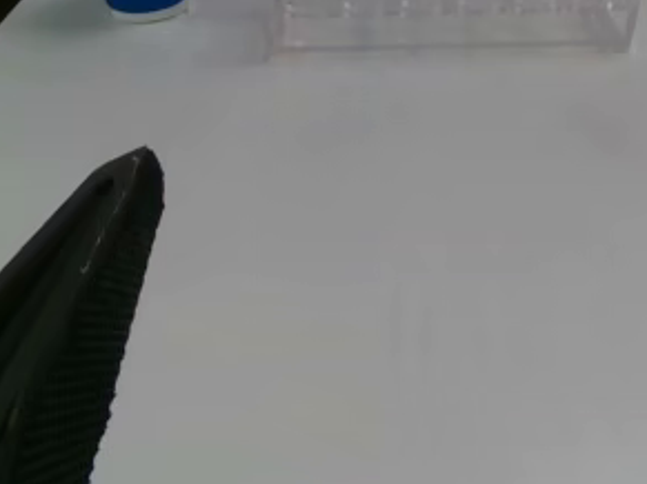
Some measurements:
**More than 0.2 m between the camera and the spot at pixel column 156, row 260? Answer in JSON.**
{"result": true}

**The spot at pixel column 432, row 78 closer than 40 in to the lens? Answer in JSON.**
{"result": true}

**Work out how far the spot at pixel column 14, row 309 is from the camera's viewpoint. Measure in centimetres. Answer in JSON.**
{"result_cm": 8.7}

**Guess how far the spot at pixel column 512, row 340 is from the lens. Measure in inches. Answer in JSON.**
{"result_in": 11.2}

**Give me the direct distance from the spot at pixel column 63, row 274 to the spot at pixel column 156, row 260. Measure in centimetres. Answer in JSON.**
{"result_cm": 24.4}

